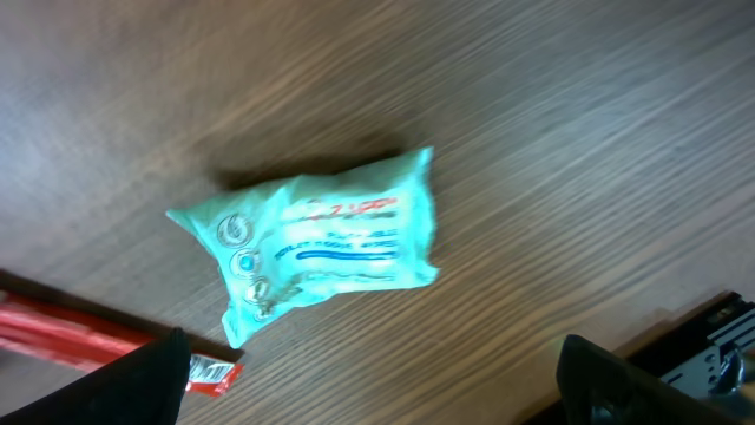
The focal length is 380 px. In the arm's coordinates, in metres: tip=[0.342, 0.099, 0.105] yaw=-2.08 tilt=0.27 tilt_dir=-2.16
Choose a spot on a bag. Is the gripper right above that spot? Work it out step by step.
Bag: pixel (310, 237)
Spot straight below the gripper: (322, 205)
Gap right in the image ≈ -0.006 m
Gap up in the image ≈ -0.018 m
Image right, in the arm's axes = (cos(yaw), sin(yaw)) = (cos(-2.08), sin(-2.08)) = (-0.487, -0.873)
Image up, in the arm's axes = (-sin(yaw), cos(yaw)) = (0.873, -0.487)
Move = gap right × image right + gap up × image up = -0.006 × (-0.487, -0.873) + (-0.018) × (0.873, -0.487) = (-0.013, 0.014) m
Goal = tip + move = (0.342, 0.099) + (-0.013, 0.014) = (0.329, 0.113) m
Length of the move = √((-0.013)² + 0.014²) = 0.019 m
Lined up (within 0.02 m)? 0.019 < 0.02, so yes
